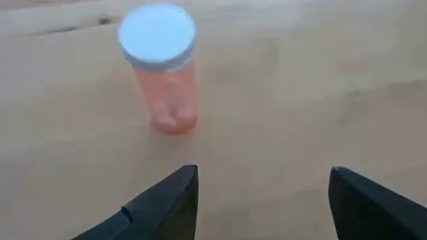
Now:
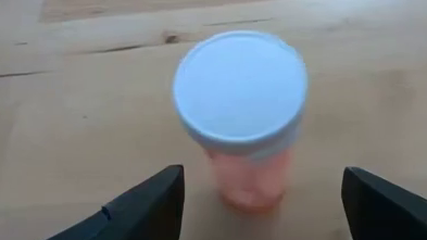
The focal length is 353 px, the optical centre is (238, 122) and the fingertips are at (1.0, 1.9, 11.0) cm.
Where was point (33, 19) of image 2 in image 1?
out of view
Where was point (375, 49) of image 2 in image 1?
[257, 22]
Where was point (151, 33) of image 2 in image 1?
[87, 17]
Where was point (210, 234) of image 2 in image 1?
[149, 150]
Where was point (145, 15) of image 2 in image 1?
[80, 4]
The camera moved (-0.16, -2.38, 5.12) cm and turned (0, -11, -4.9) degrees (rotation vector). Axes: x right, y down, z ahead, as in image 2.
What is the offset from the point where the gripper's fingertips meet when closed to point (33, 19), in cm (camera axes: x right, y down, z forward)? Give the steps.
Same point in image 1: out of view, so can't triangulate
Estimated depth ≈ 15.8 cm
Right of the camera ≈ -9.3 cm
Down from the camera ≈ -4.7 cm
From the fingertips = (right, down, depth) - fingertips = (-9.3, -4.7, 15.8) - (1.0, 1.9, 11.0) = (-10.3, -6.6, 4.8) cm
Between the fingers? no
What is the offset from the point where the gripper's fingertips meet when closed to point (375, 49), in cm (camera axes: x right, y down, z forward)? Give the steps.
Same point in image 1: (257, 22)
Lens distortion: small
Corrected for the turn = (257, 22) rotated by (0, 11, 4.9) degrees = (335, 24)
Parallax in x = 335 - 375 = -40 px
Pixels from centre = 335 - 238 = 97 px
Depth = (focal length × move right - pixels from centre × move ahead) / parallax = (353 × (-0.16) - 97 × 5.12) / (-40) = (-56.48 - 496.64) / (-40) = -553.12 / (-40) = 13.8 cm
Right of the camera = (x - centre x) × depth / focal length = (375 - 238) × 13.8 / 353 = 5.4 cm
Down from the camera = (y - centre y) × depth / focal length = (49 - 122) × 13.8 / 353 = -2.9 cm
From the fingertips = (right, down, depth) - fingertips = (5.4, -2.9, 13.8) - (1.0, 1.9, 11.0) = (4.4, -4.8, 2.8) cm
Between the fingers? no
